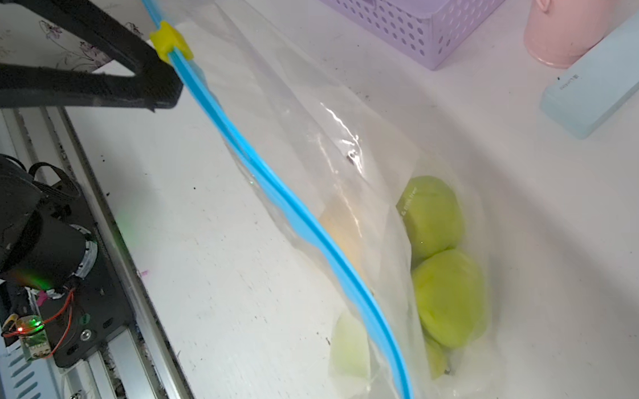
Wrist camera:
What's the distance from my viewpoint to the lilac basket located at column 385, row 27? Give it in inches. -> 18.6
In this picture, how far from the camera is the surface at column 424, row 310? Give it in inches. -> 11.0
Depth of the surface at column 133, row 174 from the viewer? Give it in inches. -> 19.8
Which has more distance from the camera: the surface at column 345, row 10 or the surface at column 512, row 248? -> surface at column 345, row 10
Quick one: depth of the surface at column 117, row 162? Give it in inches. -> 20.4
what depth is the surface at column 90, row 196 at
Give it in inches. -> 19.6
